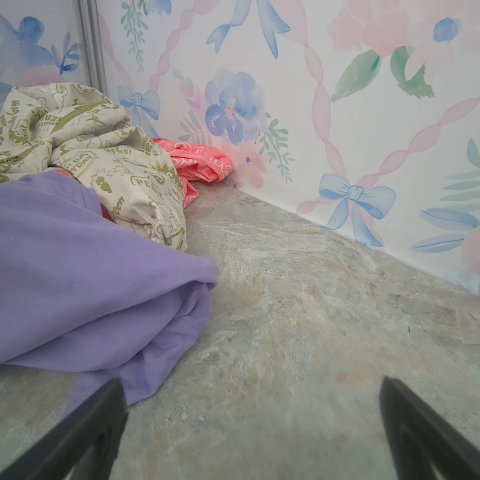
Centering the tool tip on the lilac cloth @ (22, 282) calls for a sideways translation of eighteen centimetres to the left.
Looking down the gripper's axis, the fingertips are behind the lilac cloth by twelve centimetres.
